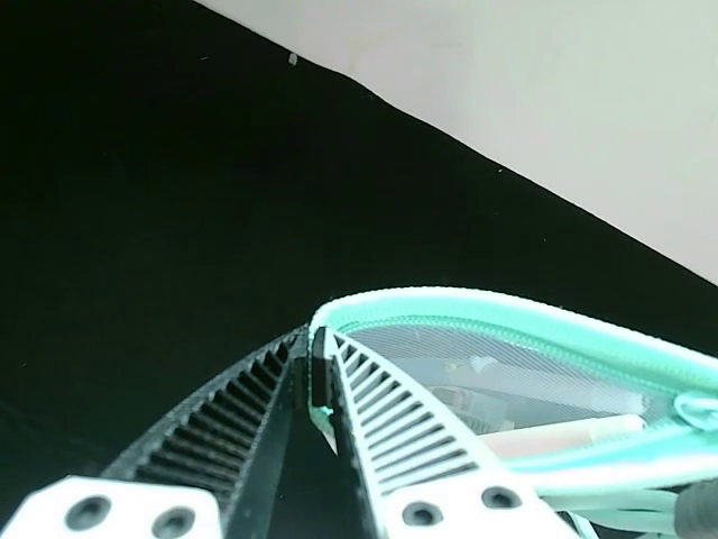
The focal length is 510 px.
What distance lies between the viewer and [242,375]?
0.112m

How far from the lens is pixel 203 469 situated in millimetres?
85

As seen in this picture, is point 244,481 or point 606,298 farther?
point 606,298

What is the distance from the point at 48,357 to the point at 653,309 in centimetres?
33.1

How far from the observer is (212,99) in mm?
252

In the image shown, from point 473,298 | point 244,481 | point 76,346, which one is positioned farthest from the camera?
point 76,346

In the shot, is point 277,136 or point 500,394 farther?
point 277,136

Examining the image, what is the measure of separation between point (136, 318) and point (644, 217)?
28.7 cm

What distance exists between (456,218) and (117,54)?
0.190 meters

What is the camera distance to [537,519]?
7.4 centimetres

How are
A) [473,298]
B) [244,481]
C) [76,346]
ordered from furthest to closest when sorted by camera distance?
[76,346]
[473,298]
[244,481]

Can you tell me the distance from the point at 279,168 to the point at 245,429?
17.9cm

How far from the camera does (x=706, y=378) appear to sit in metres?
0.146

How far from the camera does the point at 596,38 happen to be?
0.972 ft

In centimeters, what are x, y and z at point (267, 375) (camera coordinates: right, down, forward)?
(-1.8, 2.5, 11.4)

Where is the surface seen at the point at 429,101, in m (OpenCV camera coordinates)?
(0.044, -0.087, 0.277)

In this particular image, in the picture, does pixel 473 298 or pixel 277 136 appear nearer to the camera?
pixel 473 298

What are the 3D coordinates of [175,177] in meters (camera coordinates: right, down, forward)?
(-0.082, -0.041, 0.244)

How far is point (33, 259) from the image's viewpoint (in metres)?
0.234

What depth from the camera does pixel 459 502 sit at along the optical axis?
7.6 cm

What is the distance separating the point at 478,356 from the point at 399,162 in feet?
0.441

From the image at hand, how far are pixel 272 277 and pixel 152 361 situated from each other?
6.7cm

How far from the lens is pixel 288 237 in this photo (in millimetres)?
255
